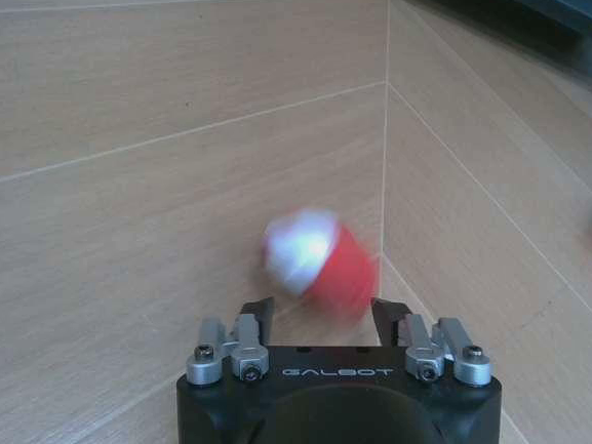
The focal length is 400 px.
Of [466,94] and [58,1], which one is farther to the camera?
[466,94]

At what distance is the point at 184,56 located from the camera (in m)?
0.32

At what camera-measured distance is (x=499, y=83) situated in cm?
47.0

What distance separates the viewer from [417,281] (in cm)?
27.9

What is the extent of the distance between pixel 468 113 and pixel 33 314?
1.341 feet

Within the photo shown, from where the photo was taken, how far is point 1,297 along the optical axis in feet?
0.64

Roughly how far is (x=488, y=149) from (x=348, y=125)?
0.508 ft

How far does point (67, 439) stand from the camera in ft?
0.58

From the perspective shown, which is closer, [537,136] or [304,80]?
[304,80]

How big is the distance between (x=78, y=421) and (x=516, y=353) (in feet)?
0.88

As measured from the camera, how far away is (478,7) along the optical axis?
0.56 metres

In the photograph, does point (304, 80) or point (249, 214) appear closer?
point (249, 214)

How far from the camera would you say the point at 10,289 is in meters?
0.20

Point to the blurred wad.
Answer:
(319, 263)

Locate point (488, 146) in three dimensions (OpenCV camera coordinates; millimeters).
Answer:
(192, -76, 394)

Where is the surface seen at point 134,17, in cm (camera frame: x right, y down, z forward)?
(-13.1, -16.6, 32.6)

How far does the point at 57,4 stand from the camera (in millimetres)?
308

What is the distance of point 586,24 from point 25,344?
0.62 meters
